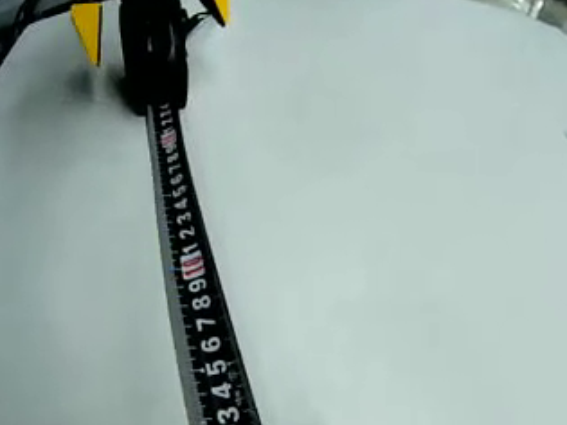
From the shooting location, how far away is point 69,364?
142 millimetres

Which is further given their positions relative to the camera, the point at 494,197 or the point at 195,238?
the point at 494,197

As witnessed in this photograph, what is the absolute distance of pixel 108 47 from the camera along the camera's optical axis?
33.5 cm

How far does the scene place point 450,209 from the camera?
0.219 metres

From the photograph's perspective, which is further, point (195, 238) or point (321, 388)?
point (195, 238)

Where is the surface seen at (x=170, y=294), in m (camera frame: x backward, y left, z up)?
(-0.167, 0.052, -0.037)

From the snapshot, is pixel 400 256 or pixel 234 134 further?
pixel 234 134

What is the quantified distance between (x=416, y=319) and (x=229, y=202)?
4.54 inches

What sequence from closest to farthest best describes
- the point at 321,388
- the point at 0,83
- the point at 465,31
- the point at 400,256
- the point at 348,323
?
the point at 321,388 → the point at 348,323 → the point at 400,256 → the point at 0,83 → the point at 465,31

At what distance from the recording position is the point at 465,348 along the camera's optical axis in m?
0.163

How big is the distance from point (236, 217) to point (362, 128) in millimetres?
117

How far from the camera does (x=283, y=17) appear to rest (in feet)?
1.276

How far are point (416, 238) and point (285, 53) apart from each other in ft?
0.699

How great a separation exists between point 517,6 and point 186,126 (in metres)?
5.127

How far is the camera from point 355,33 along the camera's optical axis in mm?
375

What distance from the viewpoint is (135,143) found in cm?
23.8

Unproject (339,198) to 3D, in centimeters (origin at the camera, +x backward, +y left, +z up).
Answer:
(-21.5, -3.2, 0.8)

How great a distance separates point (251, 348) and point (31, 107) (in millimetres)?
280

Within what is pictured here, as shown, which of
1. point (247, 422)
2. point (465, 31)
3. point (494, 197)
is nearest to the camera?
point (247, 422)

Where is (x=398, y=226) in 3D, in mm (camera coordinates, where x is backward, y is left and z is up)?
(-207, -64, -7)

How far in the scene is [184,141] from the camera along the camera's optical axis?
23.5cm

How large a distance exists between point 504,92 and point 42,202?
42.0 centimetres

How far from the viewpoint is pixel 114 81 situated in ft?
0.950
